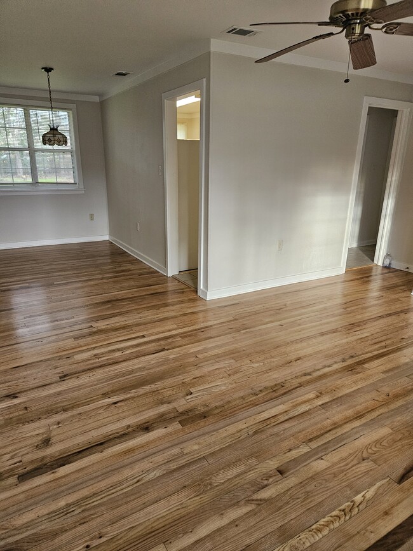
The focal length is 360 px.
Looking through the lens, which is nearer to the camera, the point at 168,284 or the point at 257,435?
the point at 257,435

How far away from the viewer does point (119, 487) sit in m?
1.68

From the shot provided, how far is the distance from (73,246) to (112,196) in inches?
45.2

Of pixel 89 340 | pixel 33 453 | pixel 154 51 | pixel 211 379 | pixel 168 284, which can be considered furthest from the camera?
pixel 168 284

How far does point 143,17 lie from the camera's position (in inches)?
111

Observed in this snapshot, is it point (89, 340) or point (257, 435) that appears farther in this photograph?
point (89, 340)

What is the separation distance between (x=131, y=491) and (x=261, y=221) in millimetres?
3105

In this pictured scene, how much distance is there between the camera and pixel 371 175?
6.48 meters

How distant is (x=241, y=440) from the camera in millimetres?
1976

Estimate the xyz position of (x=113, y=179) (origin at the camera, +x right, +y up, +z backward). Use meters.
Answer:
(-1.64, 1.69, -6.38)

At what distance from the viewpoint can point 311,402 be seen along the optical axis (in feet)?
7.54

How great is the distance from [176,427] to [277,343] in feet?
4.28

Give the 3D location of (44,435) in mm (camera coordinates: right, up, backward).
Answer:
(-896, -887, -2010)

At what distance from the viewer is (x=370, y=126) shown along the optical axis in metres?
6.17

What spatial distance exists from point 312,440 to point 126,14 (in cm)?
321

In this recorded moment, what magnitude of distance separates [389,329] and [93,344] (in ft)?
8.68

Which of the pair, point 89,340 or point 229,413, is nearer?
point 229,413

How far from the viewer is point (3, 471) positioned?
1765mm

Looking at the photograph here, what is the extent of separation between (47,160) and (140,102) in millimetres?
2416

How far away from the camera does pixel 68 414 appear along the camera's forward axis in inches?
85.8

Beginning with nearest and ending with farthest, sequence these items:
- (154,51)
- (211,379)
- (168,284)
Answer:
1. (211,379)
2. (154,51)
3. (168,284)

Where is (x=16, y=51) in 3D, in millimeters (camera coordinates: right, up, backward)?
(-1955, 2304, -3727)

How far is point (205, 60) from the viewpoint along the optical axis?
11.3ft
